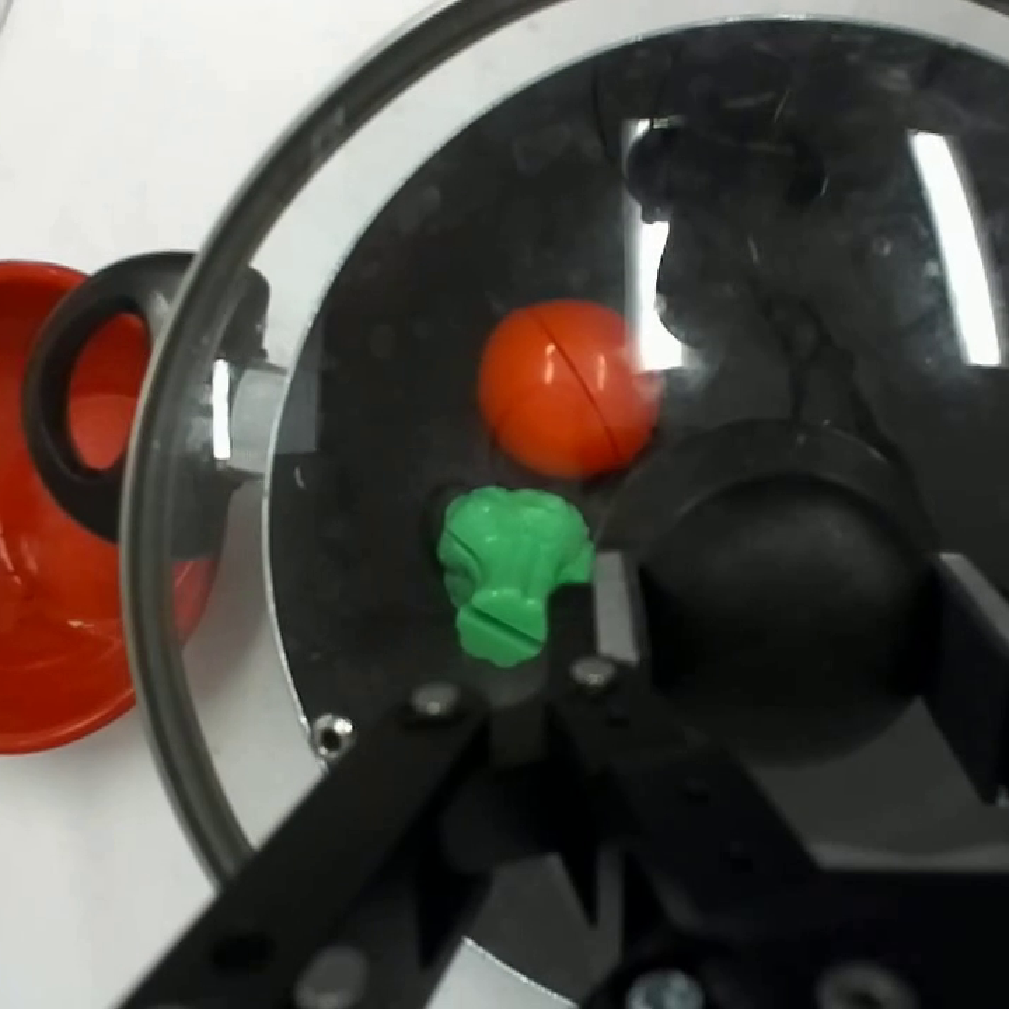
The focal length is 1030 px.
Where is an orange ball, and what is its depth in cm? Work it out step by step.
Location: (568, 404)
Edges: (479, 389), (657, 389)
Size in the image = 657 - 479 = 178 px
Physical size ~ 3.8 cm
Distance from the camera = focal length * physical size / size in the image = 1030 * 3.8 / 178 = 22.0 cm
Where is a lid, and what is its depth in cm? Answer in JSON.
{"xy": [687, 250], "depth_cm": 21.4}
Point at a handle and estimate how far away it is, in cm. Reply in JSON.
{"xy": [132, 289], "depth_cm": 27.4}
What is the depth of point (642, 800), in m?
0.096
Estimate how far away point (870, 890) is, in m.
0.091
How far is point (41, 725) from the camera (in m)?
0.340
